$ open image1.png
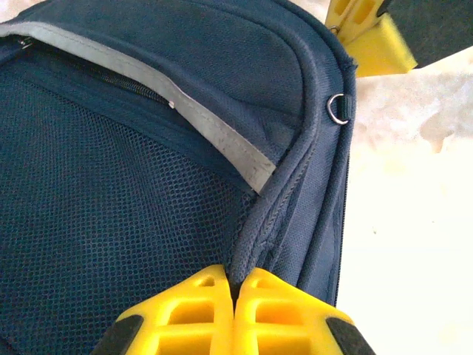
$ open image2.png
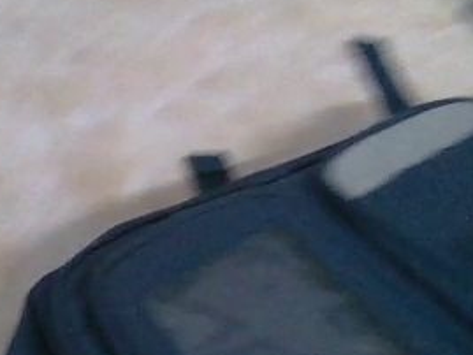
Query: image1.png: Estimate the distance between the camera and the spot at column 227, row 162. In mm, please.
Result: 119
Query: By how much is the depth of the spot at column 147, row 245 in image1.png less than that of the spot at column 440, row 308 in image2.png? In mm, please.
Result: 185
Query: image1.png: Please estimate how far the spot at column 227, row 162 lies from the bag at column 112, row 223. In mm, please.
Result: 59
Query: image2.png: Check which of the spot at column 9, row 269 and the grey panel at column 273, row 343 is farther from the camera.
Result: spot at column 9, row 269
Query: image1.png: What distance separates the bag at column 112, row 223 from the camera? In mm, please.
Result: 130
